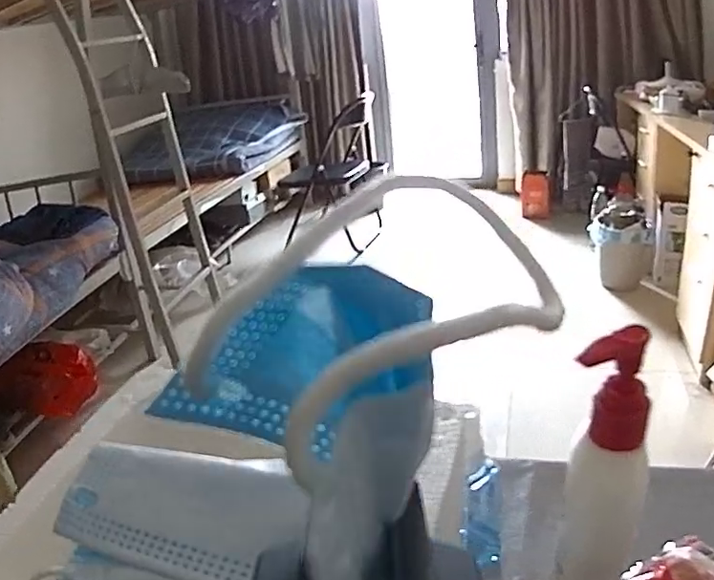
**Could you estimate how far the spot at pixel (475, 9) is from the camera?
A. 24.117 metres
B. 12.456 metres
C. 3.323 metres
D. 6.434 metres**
C.

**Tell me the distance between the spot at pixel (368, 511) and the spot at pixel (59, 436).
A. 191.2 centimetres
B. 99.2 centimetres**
A.

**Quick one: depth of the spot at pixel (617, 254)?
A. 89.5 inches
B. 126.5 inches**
A.

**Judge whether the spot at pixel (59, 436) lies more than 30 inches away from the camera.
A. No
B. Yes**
B.

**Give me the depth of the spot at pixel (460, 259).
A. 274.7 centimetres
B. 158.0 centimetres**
A.

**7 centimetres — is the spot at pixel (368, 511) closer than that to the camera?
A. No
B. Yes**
A.

